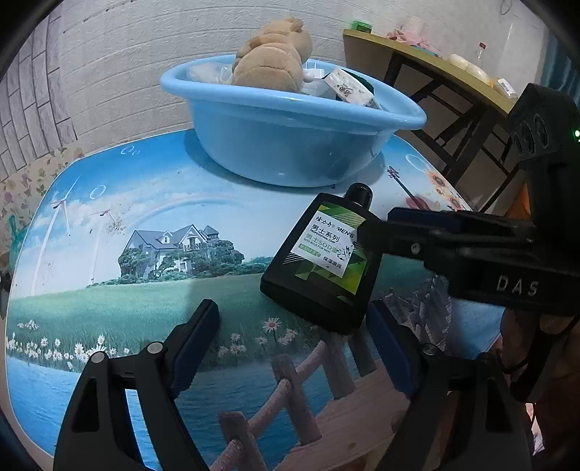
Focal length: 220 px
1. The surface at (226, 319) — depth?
Approximately 12.0 centimetres.
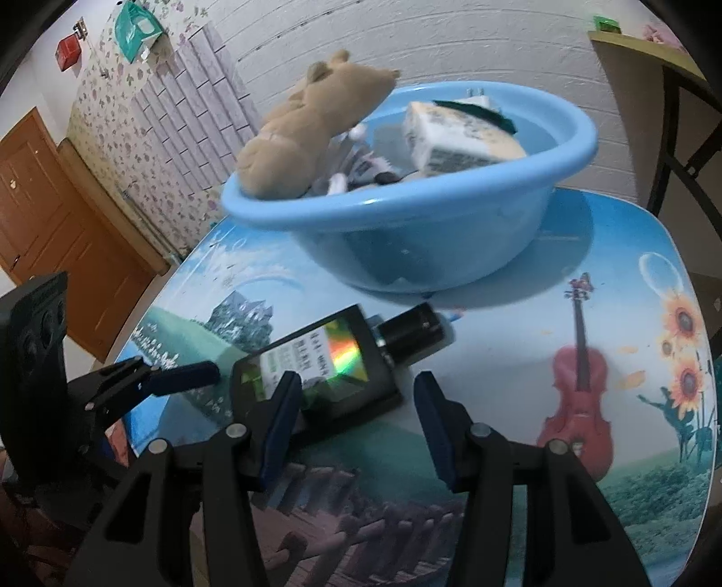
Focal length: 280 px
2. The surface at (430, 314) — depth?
Approximately 13.4 centimetres.
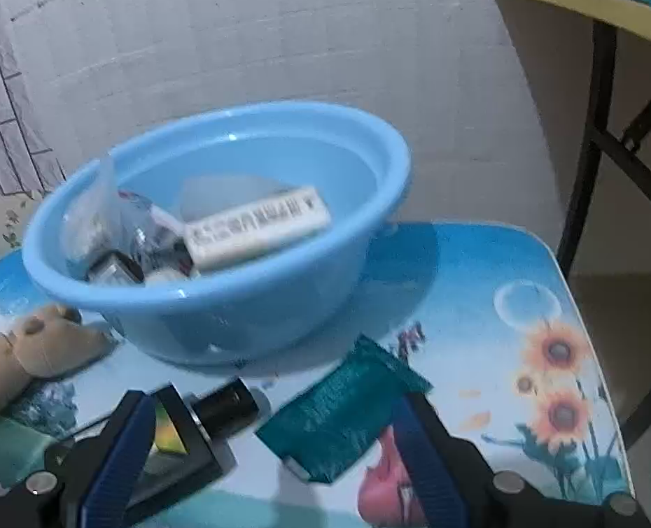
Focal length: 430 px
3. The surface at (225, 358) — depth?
Approximately 23.9 centimetres.
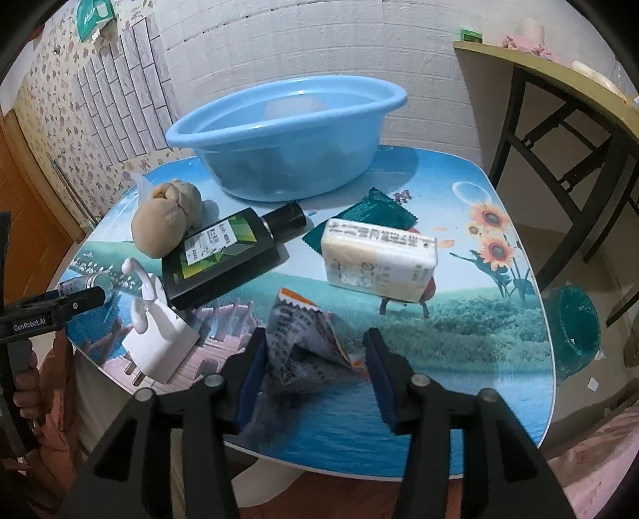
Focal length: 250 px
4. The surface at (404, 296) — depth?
Approximately 14.7 centimetres.
